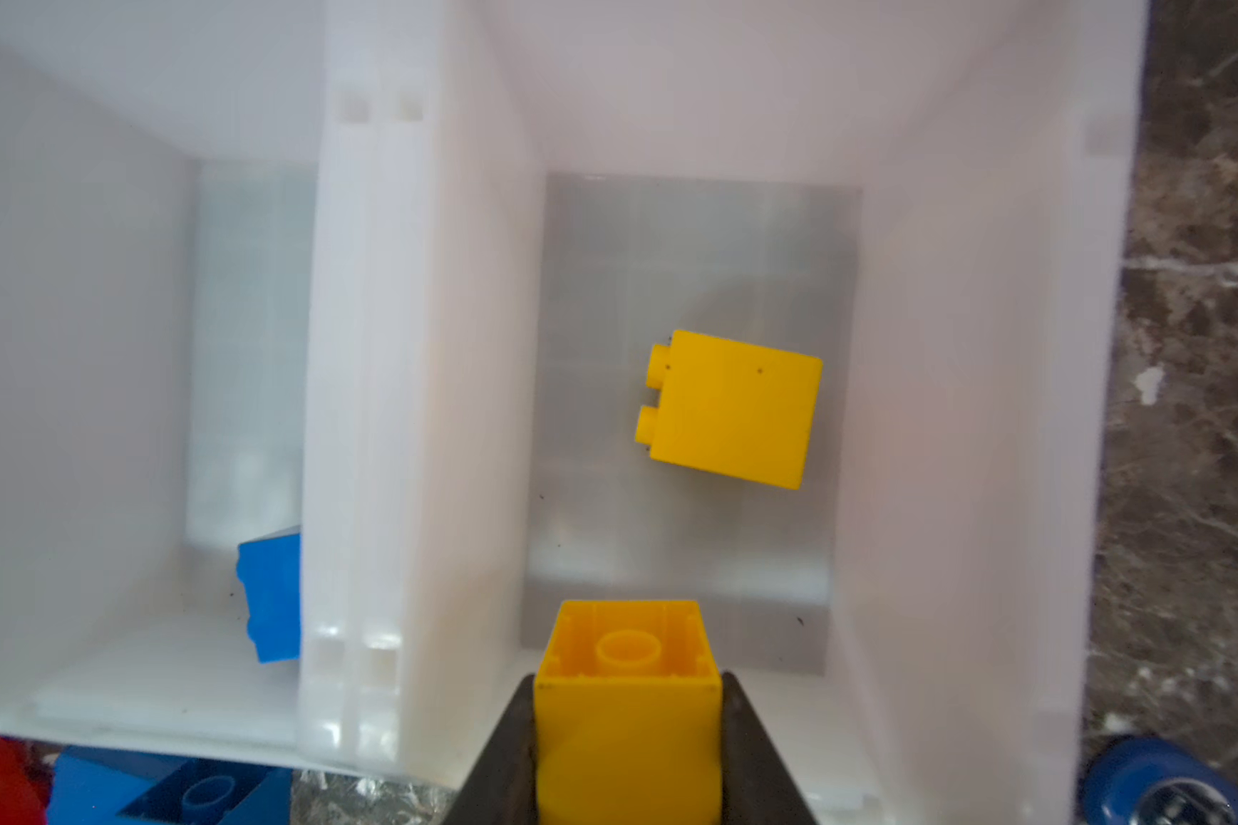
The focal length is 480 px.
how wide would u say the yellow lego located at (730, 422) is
The real width of the yellow lego located at (730, 422) is roughly 38 mm.

